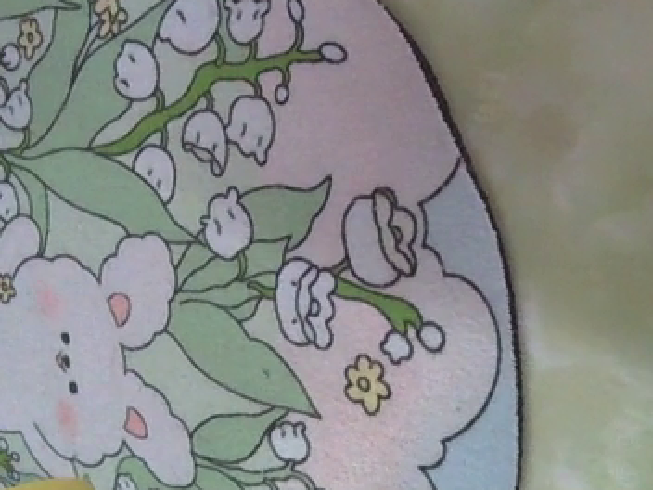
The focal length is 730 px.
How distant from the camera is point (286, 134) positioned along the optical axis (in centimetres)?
11.9

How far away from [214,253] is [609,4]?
7.9 centimetres

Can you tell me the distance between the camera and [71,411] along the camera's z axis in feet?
0.550

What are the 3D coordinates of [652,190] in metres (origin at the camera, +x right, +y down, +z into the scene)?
(0.040, -0.007, 0.087)

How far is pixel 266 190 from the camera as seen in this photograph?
12.3 cm

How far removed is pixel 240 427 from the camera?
0.444ft

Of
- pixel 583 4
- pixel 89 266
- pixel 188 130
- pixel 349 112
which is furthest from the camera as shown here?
pixel 89 266

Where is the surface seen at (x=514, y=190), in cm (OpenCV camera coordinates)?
(2.6, -0.8, 9.7)

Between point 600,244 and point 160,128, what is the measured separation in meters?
0.083

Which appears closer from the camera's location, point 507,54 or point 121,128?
point 507,54

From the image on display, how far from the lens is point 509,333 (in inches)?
3.98

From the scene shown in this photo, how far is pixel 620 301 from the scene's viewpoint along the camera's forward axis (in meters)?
0.091

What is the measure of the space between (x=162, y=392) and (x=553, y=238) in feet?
0.285

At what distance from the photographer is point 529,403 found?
101 millimetres

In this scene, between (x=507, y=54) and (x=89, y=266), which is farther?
(x=89, y=266)

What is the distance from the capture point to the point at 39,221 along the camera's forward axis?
164mm

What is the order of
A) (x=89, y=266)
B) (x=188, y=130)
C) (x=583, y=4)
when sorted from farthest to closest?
(x=89, y=266) → (x=188, y=130) → (x=583, y=4)

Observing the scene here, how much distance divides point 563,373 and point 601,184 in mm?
26

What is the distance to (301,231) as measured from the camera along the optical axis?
0.120 metres

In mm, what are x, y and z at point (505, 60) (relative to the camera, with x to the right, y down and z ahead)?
(24, -25, 95)

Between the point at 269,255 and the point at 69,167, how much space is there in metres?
0.056

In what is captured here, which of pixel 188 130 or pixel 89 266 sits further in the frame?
pixel 89 266
